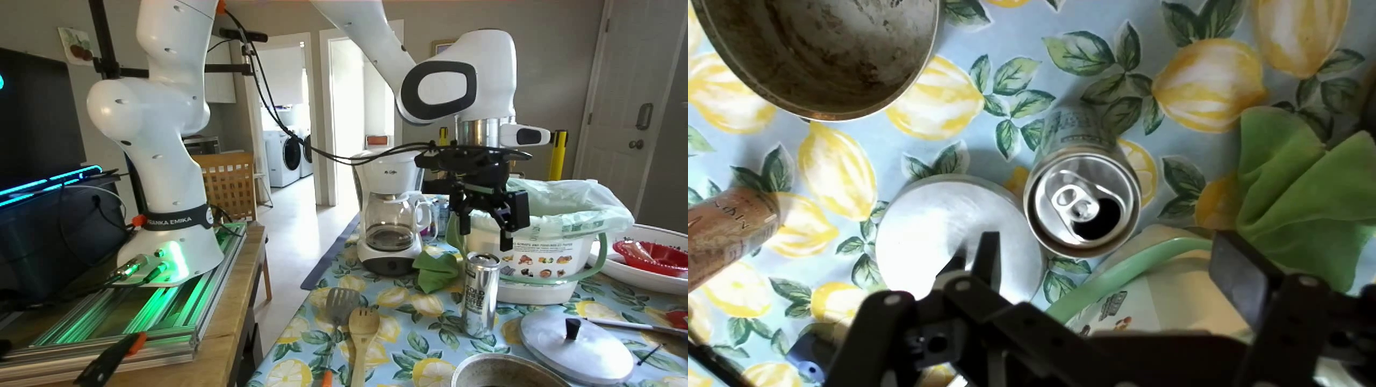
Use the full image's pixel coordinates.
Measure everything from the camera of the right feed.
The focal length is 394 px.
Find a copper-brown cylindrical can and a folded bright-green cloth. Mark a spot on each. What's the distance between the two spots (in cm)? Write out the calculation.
Copper-brown cylindrical can: pixel (728, 233), depth ≈ 31.3 cm
Folded bright-green cloth: pixel (1300, 198), depth ≈ 28.5 cm
Gap in the image plane ≈ 43.7 cm
Depth gap = 31.3 - 28.5 = 2.8 cm
Distance = √(gap in the image plane² + depth gap²) = √(43.7² + 2.8²) = 43.8 cm
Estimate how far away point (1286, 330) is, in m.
0.088
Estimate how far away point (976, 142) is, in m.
0.332
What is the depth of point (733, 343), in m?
0.439
